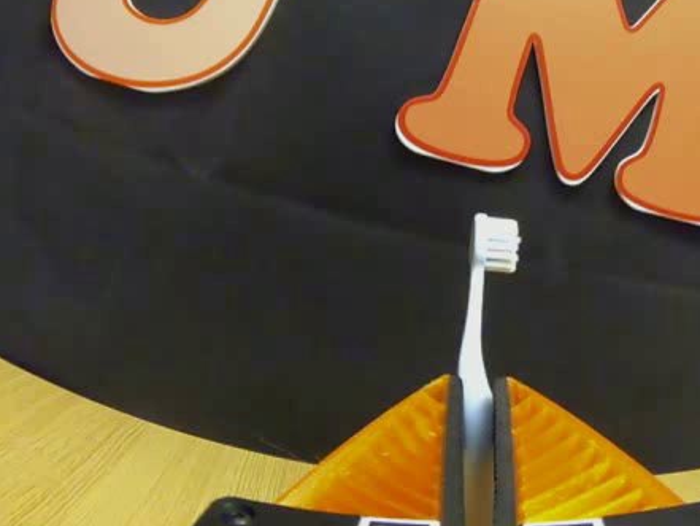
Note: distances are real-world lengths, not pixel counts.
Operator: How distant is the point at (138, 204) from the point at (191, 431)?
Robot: 28.3 centimetres
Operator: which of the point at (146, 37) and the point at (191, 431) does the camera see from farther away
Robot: the point at (191, 431)
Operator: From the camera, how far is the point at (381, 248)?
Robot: 48.0 centimetres
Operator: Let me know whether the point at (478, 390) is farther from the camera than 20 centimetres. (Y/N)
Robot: N
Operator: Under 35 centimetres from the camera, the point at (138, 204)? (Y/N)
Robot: N
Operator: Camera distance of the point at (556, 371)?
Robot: 50.0 centimetres
